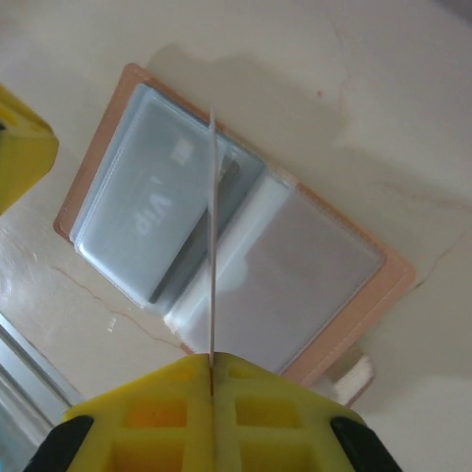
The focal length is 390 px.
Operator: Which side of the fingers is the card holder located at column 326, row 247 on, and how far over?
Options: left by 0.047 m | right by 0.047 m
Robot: right by 0.047 m
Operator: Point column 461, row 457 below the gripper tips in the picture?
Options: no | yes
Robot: yes
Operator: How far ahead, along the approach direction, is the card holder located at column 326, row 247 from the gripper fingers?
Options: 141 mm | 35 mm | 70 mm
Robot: 70 mm
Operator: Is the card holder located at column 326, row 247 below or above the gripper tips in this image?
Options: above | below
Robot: above
